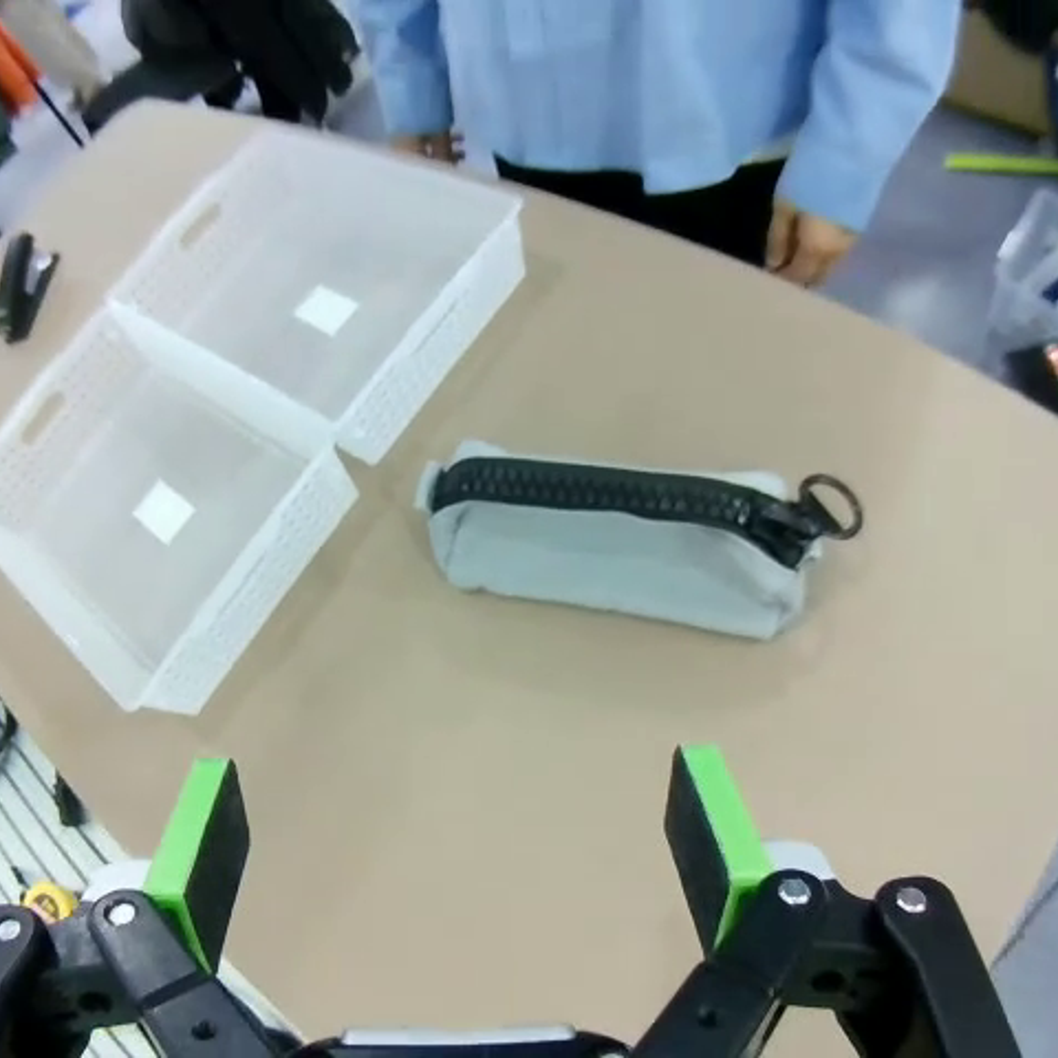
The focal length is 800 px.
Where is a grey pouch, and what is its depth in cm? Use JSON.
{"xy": [686, 578], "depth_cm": 46.1}
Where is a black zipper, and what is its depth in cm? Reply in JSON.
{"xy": [783, 527], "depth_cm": 38.1}
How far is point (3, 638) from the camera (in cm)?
60.7
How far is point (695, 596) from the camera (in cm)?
45.6
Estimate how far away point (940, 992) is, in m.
0.068
